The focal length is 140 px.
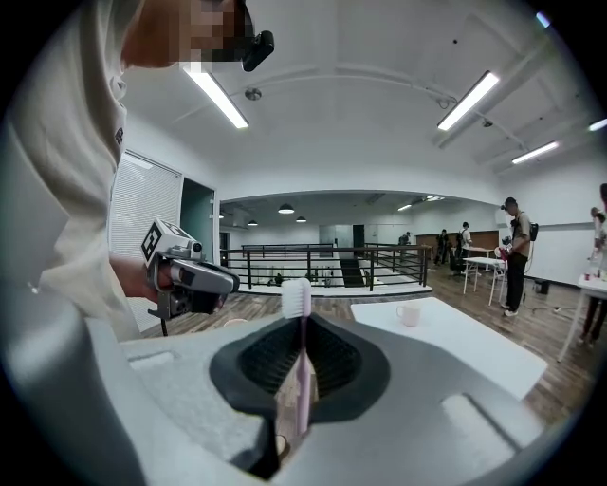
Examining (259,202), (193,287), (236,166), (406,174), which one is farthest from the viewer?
(259,202)

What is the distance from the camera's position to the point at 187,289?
193 mm

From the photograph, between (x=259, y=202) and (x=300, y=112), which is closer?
(x=300, y=112)

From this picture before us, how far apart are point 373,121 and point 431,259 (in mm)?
6824

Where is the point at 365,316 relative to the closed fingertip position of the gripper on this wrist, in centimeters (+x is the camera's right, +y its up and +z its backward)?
(32.7, -35.0, -56.8)

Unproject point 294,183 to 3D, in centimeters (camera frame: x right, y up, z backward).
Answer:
(-21.9, 115.8, -278.7)

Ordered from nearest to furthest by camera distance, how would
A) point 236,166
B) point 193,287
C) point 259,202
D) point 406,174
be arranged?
point 193,287
point 406,174
point 236,166
point 259,202

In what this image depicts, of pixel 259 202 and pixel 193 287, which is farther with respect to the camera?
pixel 259 202

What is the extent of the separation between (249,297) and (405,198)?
740.0cm

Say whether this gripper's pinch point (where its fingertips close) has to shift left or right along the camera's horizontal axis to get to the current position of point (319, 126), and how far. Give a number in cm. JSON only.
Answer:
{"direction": "right", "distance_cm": 30.8}

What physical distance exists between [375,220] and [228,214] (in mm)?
6884

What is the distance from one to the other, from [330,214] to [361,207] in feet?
5.298

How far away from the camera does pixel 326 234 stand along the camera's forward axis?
24.721ft

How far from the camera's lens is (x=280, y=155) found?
2.784 meters

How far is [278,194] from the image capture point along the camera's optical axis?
2.853 m

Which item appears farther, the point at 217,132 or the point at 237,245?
the point at 237,245

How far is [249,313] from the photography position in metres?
2.049

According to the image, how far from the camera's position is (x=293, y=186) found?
2.790m

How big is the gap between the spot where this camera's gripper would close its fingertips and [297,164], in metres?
3.115

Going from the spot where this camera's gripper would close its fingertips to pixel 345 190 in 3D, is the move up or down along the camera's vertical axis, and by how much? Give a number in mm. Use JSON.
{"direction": "up", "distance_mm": 1047}

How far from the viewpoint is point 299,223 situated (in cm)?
738.1

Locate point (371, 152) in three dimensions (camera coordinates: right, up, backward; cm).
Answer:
(138.1, 184.8, -256.3)

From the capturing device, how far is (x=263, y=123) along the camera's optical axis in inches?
105.90

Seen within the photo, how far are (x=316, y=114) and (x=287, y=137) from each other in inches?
33.01

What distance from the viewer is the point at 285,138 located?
2.731m

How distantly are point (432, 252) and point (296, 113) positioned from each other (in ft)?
26.128

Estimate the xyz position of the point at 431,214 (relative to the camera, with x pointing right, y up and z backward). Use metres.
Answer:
(6.155, 1.257, -5.624)
